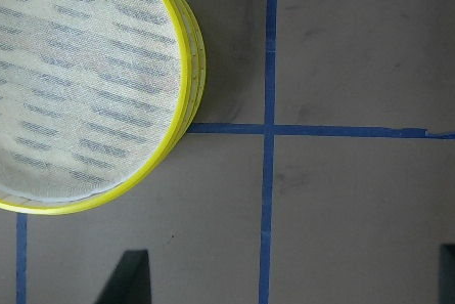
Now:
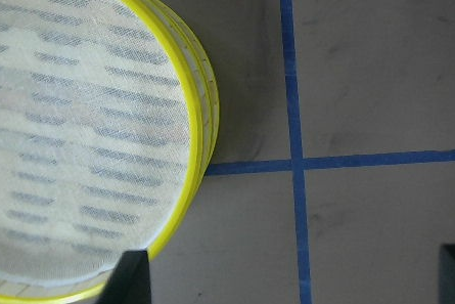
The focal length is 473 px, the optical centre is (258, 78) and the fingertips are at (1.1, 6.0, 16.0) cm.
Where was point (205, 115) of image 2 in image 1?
[194, 71]
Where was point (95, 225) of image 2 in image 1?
[91, 156]
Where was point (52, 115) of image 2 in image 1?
[64, 58]
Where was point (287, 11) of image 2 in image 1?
out of view
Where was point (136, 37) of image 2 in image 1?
[142, 0]
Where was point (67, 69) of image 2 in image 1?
[80, 21]
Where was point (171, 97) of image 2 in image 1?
[167, 53]
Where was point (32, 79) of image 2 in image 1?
[49, 27]
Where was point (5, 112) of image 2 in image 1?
[23, 52]
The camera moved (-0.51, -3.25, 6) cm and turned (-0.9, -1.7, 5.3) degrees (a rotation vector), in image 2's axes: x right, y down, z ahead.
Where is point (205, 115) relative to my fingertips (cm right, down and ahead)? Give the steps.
Same point in image 1: (194, 71)
Lens distortion: small
With the camera's turn undone = (194, 71) rotated by (0.9, 1.7, -5.3) degrees = (207, 69)
Shift in y = 69 − 115 = -46 px
Pixels from centre = 69 − 78 = -9 px
Depth = (focal length × move down − pixels from centre × move ahead) ÷ shift = (473 × (-3.25) − (-9) × 6) ÷ (-46) = (-1537.25 − (-54)) ÷ (-46) = -1483.25 ÷ (-46) = 32.2 cm
Right of the camera = (x − centre x) × depth ÷ focal length = (205 − 258) × 32.2 ÷ 473 = -3.6 cm
Down from the camera = (y − centre y) × depth ÷ focal length = (115 − 78) × 32.2 ÷ 473 = 2.5 cm
Offset = (right, down, depth) − fingertips = (-3.6, 2.5, 32.2) − (1.1, 6.0, 16.0) = (-4.7, -3.5, 16.2) cm
Would the fingertips close on that exact spot? no
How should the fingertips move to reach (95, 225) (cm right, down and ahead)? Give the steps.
Same point in image 1: (91, 156)
Lens distortion: small
With the camera's turn undone = (91, 156) rotated by (0.9, 1.7, -5.3) degrees = (114, 162)
Shift in y = 162 − 225 = -63 px
Pixels from centre = 162 − 78 = 84 px
Depth = (focal length × move down − pixels from centre × move ahead) ÷ shift = (473 × (-3.25) − 84 × 6) ÷ (-63) = (-1537.25 − 504) ÷ (-63) = -2041.25 ÷ (-63) = 32.4 cm
Right of the camera = (x − centre x) × depth ÷ focal length = (95 − 258) × 32.4 ÷ 473 = -11.2 cm
Down from the camera = (y − centre y) × depth ÷ focal length = (225 − 78) × 32.4 ÷ 473 = 10.1 cm
Offset = (right, down, depth) − fingertips = (-11.2, 10.1, 32.4) − (1.1, 6.0, 16.0) = (-12.3, 4.1, 16.4) cm
Would the fingertips close on that exact spot? no
